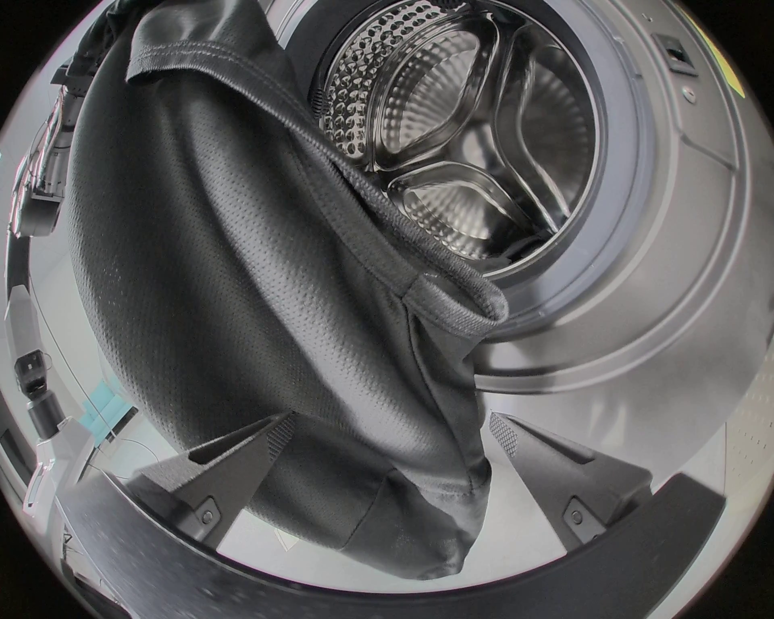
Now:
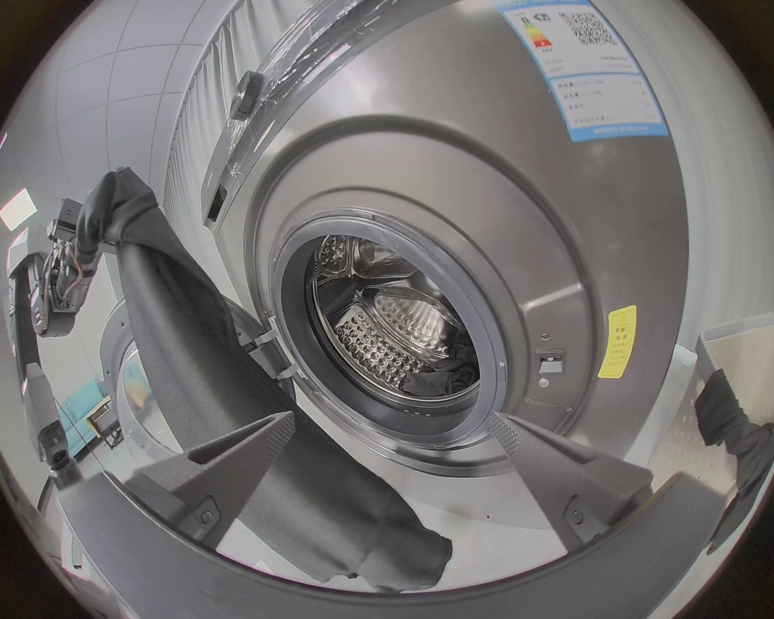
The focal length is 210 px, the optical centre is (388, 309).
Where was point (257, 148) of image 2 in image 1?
out of view
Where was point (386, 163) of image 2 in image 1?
out of view
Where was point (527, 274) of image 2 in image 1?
out of view
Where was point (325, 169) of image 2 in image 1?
out of view
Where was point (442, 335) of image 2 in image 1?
[488, 235]
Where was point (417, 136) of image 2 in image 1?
out of view
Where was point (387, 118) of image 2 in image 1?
out of view
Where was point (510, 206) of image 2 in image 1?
out of view
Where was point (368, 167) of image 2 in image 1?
out of view
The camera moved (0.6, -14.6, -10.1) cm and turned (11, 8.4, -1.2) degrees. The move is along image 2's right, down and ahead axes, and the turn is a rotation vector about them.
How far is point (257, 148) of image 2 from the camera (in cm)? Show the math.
Same point in image 1: out of view, so can't triangulate
Estimated depth ≈ 16.8 cm
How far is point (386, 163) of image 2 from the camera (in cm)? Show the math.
Same point in image 1: out of view, so can't triangulate
Estimated depth ≈ 13.0 cm
